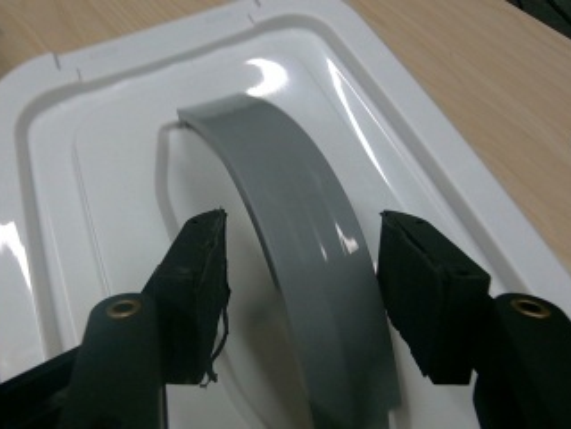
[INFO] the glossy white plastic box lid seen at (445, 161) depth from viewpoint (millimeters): 299
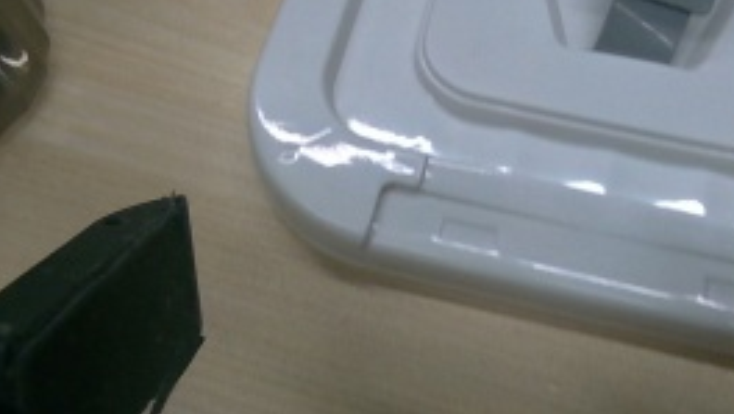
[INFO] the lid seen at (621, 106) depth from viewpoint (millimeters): 127
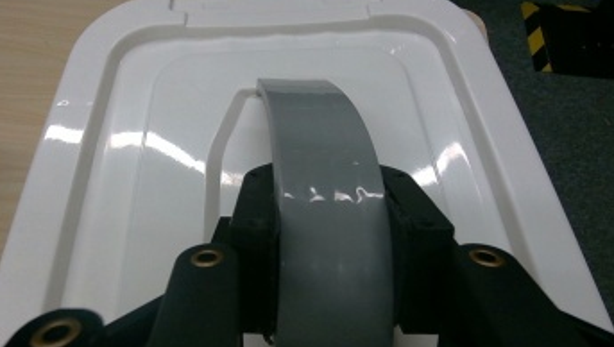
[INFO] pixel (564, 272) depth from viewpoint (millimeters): 133
